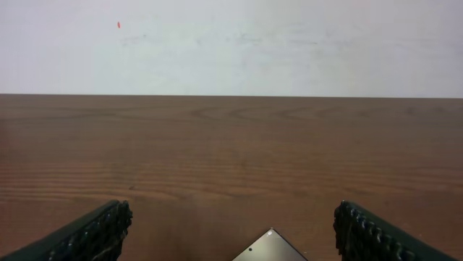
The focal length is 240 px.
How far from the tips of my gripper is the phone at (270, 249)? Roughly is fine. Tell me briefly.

187 millimeters, roughly.

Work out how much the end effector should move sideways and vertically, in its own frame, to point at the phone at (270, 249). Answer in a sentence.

It's 41 millimeters right and 153 millimeters down in the gripper's frame.

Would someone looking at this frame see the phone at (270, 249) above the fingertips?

No.

